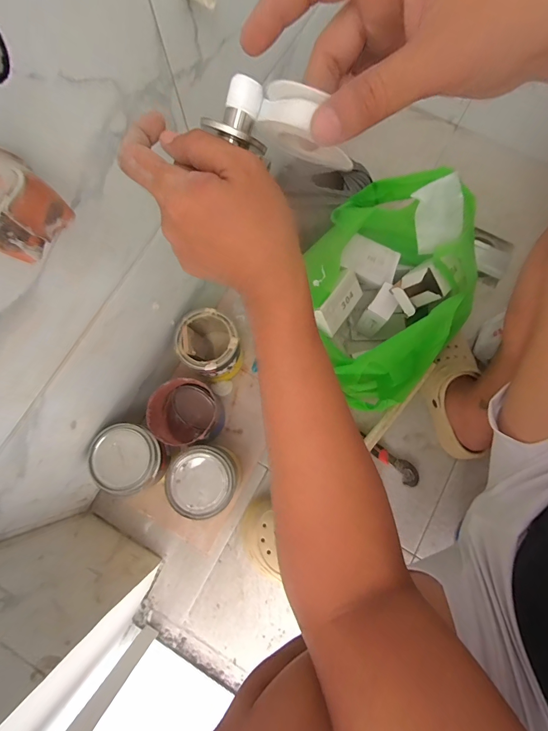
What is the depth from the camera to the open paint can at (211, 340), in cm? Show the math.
Opposite edges: (209, 307), (209, 380)
Real span parallel to the image plane ~ 13.4 cm
Apparent span = 380 - 307 = 73 px
Focal length ~ 340 px
Depth = focal length * real span / apparent span = 340 * 13.4 / 73 = 62.4 cm
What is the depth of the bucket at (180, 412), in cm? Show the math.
Opposite edges: (145, 412), (224, 412)
Real span parallel to the image plane ~ 13.7 cm
Apparent span = 224 - 145 = 79 px
Depth = focal length * real span / apparent span = 340 * 13.7 / 79 = 59.0 cm
